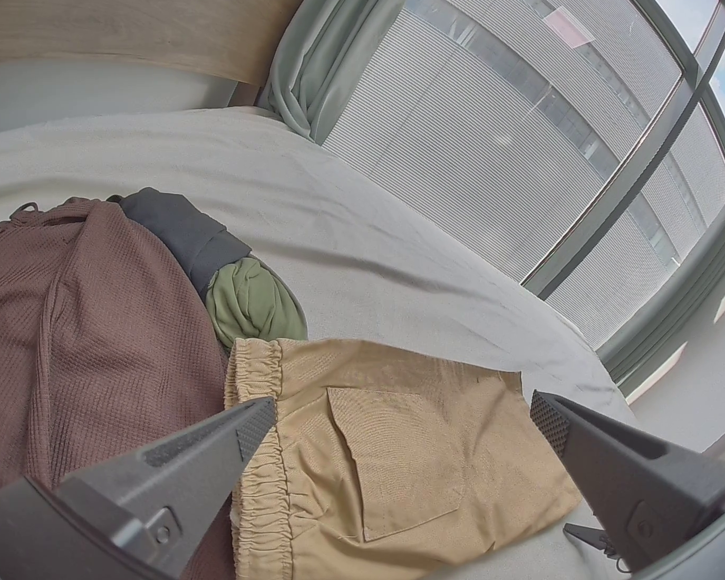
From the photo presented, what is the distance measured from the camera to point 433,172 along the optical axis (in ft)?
3.664

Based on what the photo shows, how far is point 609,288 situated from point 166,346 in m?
1.824

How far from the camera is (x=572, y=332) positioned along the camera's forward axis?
112.3cm

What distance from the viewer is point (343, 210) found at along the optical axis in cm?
63.1

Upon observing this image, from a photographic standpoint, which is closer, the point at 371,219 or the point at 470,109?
the point at 371,219

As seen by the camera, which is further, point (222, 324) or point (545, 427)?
point (222, 324)

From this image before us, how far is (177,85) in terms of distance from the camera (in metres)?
0.562

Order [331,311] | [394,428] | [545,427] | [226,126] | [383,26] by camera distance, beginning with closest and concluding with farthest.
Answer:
1. [545,427]
2. [394,428]
3. [331,311]
4. [226,126]
5. [383,26]

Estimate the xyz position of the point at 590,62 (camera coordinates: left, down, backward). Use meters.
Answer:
(-1.025, -1.035, -0.719)

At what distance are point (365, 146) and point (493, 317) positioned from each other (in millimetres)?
888

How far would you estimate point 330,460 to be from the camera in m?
0.173

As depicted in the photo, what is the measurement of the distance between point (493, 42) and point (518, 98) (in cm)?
27.3

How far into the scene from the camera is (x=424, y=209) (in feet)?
3.970

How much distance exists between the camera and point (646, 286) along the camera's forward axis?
44.04 inches

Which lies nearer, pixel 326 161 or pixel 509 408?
pixel 509 408

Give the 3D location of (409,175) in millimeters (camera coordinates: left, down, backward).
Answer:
(-205, -510, -1136)

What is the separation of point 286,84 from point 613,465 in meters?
1.129

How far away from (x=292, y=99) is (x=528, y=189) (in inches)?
43.55

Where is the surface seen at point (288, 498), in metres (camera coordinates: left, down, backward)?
(0.046, 0.122, -0.139)

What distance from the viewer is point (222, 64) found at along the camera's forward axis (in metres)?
0.605

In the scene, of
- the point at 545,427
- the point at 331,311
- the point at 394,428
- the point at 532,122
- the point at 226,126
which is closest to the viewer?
the point at 545,427

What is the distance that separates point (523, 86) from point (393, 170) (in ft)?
2.322

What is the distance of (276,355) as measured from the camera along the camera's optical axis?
0.186m
